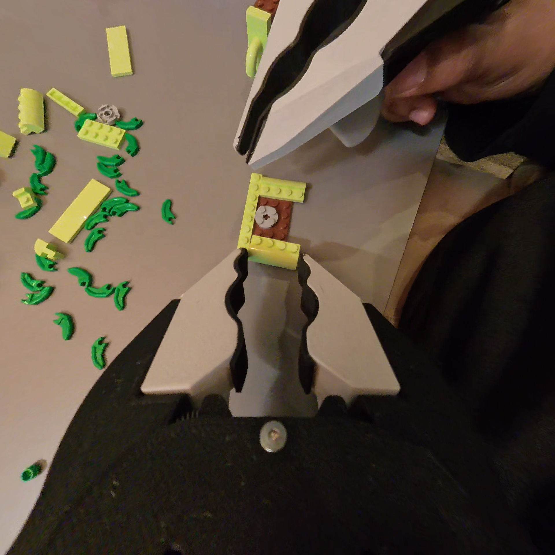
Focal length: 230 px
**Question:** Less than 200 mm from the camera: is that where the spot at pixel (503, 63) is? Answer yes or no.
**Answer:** Yes.

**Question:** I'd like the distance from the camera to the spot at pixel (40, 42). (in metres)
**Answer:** Roughly 0.20 m.

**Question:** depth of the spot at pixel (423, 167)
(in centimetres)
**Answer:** It's roughly 18 cm from the lens.

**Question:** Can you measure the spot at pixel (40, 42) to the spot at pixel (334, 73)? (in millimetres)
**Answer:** It comes to 272 mm.

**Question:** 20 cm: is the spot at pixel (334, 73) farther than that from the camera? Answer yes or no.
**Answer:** No.

